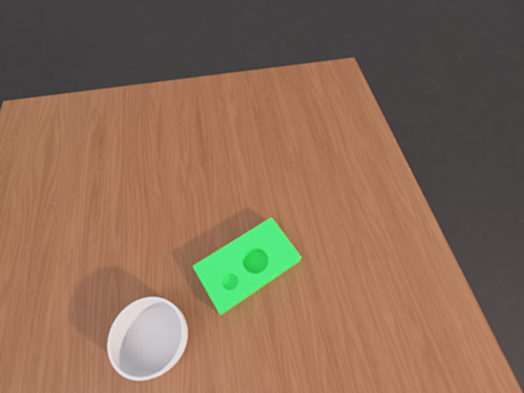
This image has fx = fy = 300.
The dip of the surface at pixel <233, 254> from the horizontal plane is 0 deg.
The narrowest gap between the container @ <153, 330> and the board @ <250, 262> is 28 mm.
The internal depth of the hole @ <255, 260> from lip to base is 12 mm.
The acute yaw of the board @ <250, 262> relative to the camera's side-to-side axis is 34 deg.
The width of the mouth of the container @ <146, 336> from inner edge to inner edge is 59 mm.
